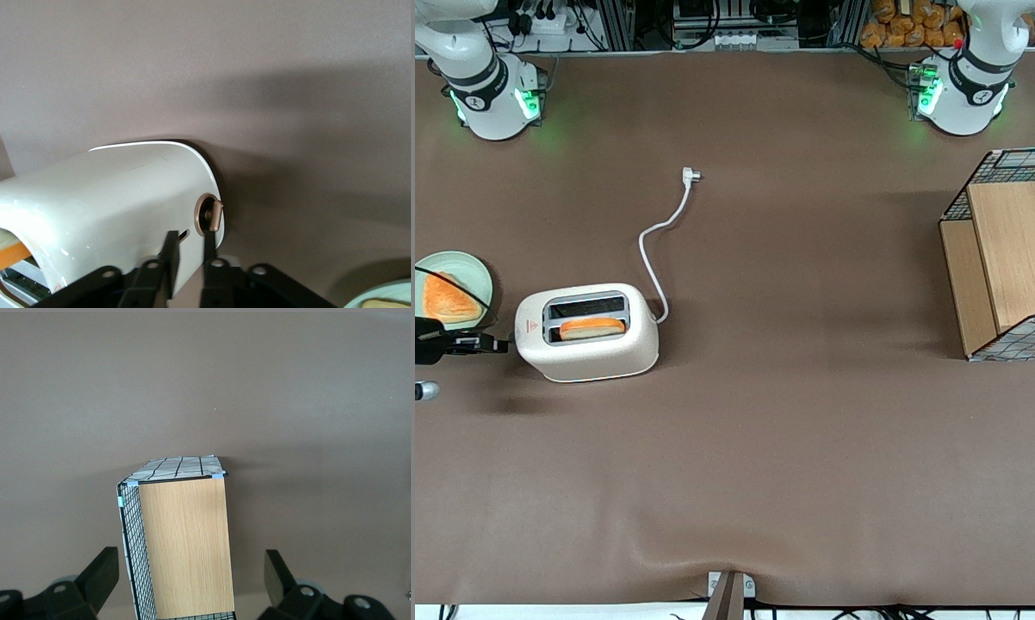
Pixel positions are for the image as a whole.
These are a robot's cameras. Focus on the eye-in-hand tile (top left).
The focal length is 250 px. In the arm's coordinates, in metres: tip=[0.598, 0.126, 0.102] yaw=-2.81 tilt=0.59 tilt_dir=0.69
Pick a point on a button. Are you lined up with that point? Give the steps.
Button: pixel (212, 213)
Going straight down, the gripper lands at: (259, 175)
Error right in the image ≈ -0.029 m
Error up in the image ≈ -0.028 m
Image right, in the arm's axes = (cos(yaw), sin(yaw)) = (cos(-2.81), sin(-2.81)) = (-0.946, -0.326)
Image up, in the arm's axes = (-sin(yaw), cos(yaw)) = (0.326, -0.946)
Move = error right × image right + error up × image up = -0.029 × (-0.946, -0.326) + (-0.028) × (0.326, -0.946) = (0.018, 0.036) m
Target = tip + move = (0.598, 0.126) + (0.018, 0.036) = (0.616, 0.162) m
Length of the move = √(0.018² + 0.036²) = 0.040 m
Lined up (within 0.02 m)? 0.040 ≥ 0.02, so no
